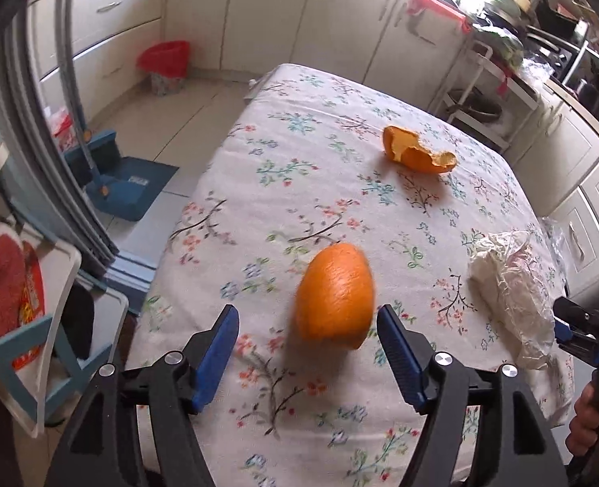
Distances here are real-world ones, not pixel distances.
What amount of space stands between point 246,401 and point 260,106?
27.5 cm

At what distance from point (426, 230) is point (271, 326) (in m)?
0.162

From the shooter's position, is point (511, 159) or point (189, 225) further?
point (511, 159)

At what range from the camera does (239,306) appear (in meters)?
0.135

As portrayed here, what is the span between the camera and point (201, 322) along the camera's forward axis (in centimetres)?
12.5

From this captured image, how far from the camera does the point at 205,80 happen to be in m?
1.094

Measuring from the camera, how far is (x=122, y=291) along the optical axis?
51.0cm

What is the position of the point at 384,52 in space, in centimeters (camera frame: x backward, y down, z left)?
(-85.2, -89.2, -38.7)

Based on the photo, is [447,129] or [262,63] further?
[262,63]

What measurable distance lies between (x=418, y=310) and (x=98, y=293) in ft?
1.581

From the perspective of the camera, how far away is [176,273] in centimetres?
13.5

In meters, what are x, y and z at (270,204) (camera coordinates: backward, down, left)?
(-0.180, -0.028, 0.021)

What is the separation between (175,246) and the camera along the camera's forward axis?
0.144 metres

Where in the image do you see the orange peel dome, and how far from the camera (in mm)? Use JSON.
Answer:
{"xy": [334, 295], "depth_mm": 114}

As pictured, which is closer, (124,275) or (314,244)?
(314,244)

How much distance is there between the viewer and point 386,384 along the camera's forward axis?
127 millimetres

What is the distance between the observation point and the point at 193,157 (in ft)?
2.583

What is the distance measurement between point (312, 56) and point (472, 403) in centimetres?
130.7
